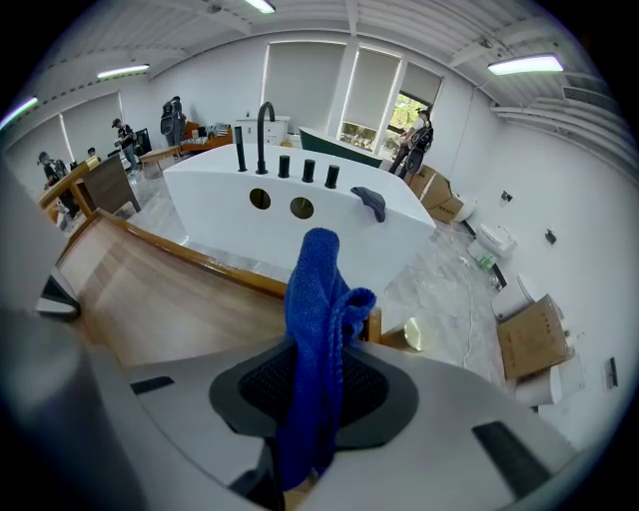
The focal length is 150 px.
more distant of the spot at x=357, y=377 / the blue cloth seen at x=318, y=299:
blue cloth seen at x=318, y=299
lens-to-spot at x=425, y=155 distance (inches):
88.3
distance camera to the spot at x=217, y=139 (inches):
90.9
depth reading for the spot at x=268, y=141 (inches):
93.8
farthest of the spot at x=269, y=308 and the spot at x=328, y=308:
spot at x=269, y=308
